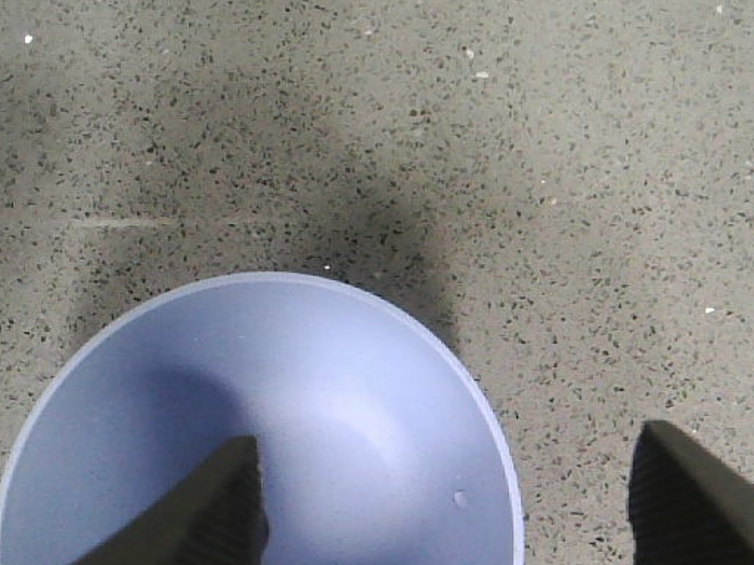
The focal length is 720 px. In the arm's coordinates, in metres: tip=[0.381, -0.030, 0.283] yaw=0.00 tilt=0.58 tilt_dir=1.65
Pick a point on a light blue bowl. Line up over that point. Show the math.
Light blue bowl: pixel (394, 556)
Going straight down, the gripper lands at: (472, 467)
Error right in the image ≈ -0.029 m
Error up in the image ≈ -0.030 m
Image right, in the arm's axes = (cos(yaw), sin(yaw)) = (cos(0.00), sin(0.00)) = (1.000, 0.000)
Image up, in the arm's axes = (-sin(yaw), cos(yaw)) = (0.000, 1.000)
Move = error right × image right + error up × image up = -0.029 × (1.000, 0.000) + (-0.030) × (0.000, 1.000) = (-0.029, -0.030) m
Target = tip + move = (0.381, -0.030) + (-0.029, -0.030) = (0.352, -0.060) m
Length of the move = √((-0.029)² + (-0.030)²) = 0.042 m
Lined up to begin with (within 0.02 m)? 0.042 ≥ 0.02, so no
